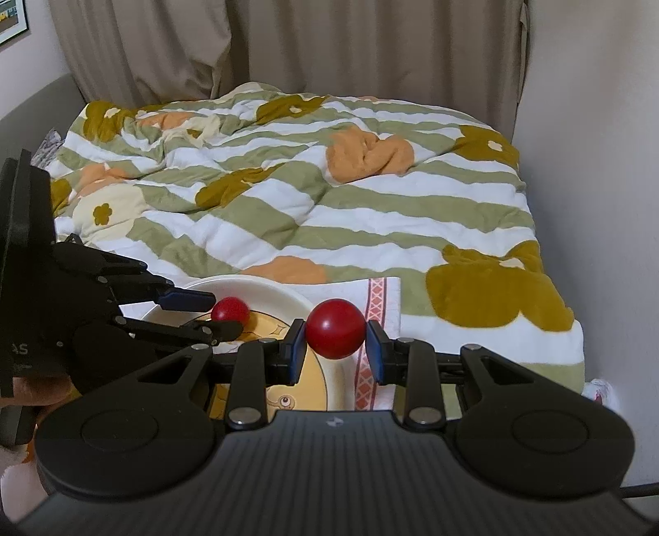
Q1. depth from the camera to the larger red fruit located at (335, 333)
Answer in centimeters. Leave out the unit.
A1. 13.2

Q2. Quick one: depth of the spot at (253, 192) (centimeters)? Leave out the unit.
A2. 60.5

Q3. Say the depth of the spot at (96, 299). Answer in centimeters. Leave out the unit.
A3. 13.8

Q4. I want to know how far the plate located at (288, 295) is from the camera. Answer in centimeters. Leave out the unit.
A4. 24.2

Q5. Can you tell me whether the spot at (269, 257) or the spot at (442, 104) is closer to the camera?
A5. spot at (269, 257)

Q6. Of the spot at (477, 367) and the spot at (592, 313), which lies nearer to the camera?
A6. spot at (477, 367)

